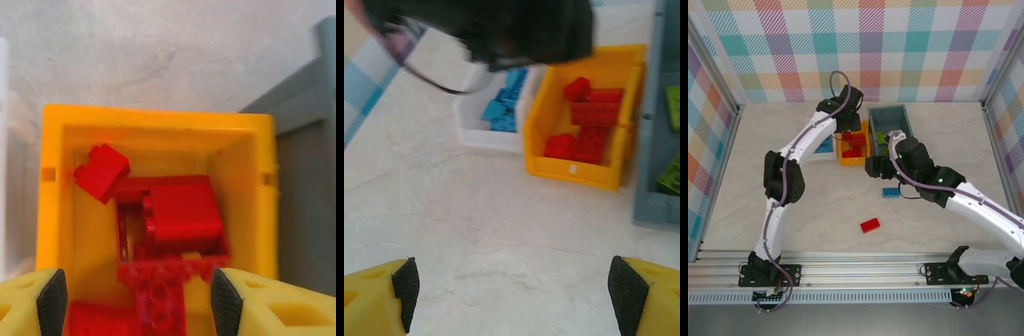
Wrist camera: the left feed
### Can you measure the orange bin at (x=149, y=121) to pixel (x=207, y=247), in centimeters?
8.5

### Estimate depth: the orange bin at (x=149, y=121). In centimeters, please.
15.4

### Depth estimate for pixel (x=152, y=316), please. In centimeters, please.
19.4

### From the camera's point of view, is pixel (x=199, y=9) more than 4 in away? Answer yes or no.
Yes

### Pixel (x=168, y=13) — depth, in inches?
9.8

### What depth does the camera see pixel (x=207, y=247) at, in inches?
7.4

